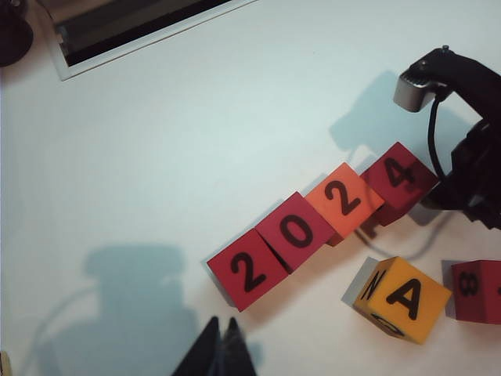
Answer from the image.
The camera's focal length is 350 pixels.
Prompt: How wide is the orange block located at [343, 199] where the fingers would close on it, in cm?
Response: 4.8

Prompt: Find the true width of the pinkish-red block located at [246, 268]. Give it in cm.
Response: 5.0

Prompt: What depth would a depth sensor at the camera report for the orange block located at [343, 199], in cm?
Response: 31.0

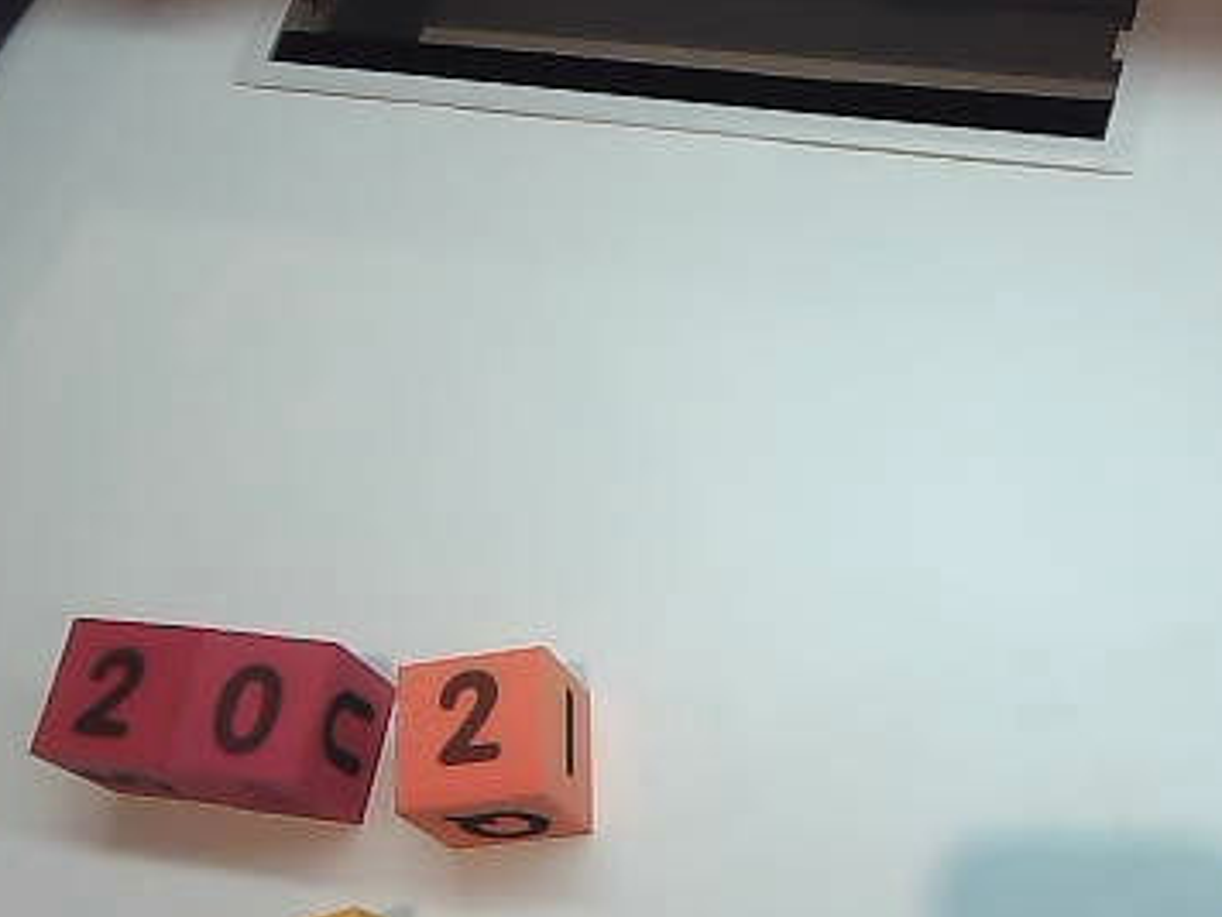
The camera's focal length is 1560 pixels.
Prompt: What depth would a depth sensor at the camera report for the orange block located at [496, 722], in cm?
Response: 50.0

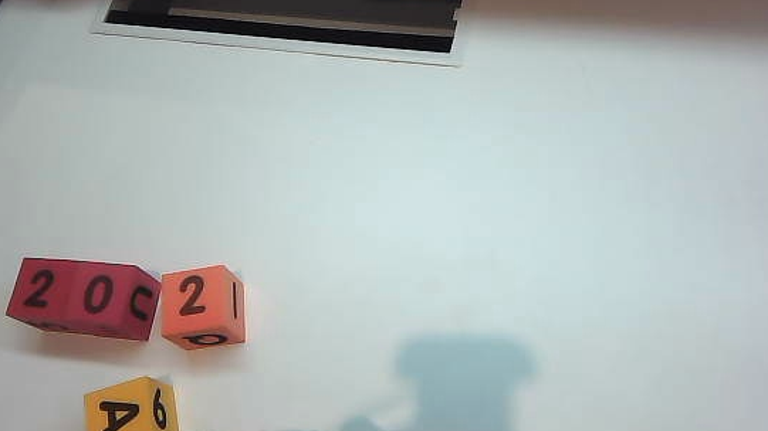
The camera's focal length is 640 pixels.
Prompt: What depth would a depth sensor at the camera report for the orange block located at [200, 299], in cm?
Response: 49.5

